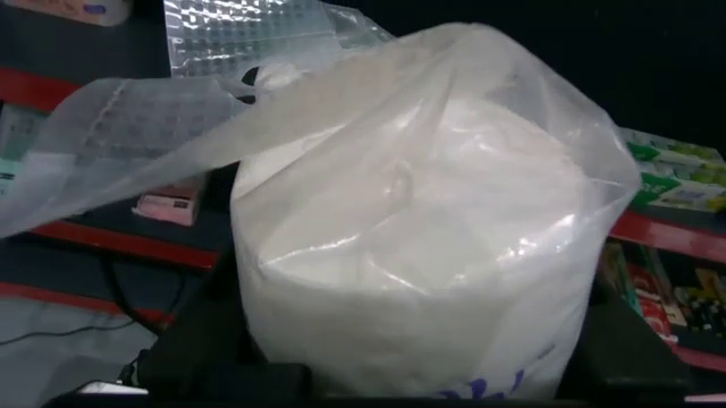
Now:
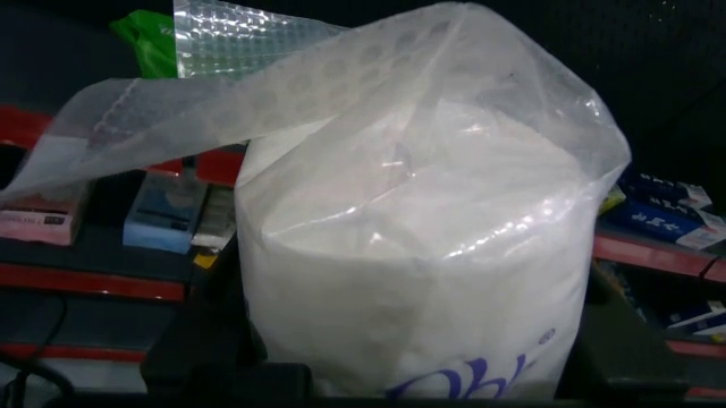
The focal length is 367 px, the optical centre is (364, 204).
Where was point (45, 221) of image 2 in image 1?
[174, 205]
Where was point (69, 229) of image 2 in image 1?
[191, 212]
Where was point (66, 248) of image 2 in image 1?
[188, 228]
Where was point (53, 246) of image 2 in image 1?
[179, 226]
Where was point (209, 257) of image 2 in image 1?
hidden
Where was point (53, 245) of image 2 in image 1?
[179, 225]
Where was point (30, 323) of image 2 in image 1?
[156, 293]
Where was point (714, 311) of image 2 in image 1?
out of view
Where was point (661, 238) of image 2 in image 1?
out of view
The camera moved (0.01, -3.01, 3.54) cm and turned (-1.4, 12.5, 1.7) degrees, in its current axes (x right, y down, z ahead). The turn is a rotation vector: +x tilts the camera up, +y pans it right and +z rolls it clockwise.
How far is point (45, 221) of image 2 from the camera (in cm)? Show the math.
Match in image 1: (174, 205)
Lens distortion: small
With the camera's turn undone = (174, 205) rotated by (1.4, -12.5, -1.7) degrees = (57, 203)
Shift in y = 203 - 221 = -18 px
Pixels from centre = 203 - 204 = -1 px
Depth = (focal length * move down - pixels from centre * move ahead) / shift = (367 * (-3.01) - (-1) * 3.54) / (-18) = (-1104.67 - (-3.54)) / (-18) = -1101.13 / (-18) = 61.2 cm
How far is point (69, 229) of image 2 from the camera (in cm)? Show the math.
Match in image 1: (191, 212)
Lens distortion: small
With the camera's turn undone = (191, 212) rotated by (1.4, -12.5, -1.7) degrees = (80, 211)
Shift in y = 211 - 229 = -18 px
Pixels from centre = 211 - 204 = 7 px
Depth = (focal length * move down - pixels from centre * move ahead) / shift = (367 * (-3.01) - 7 * 3.54) / (-18) = (-1104.67 - 24.78) / (-18) = -1129.45 / (-18) = 62.7 cm
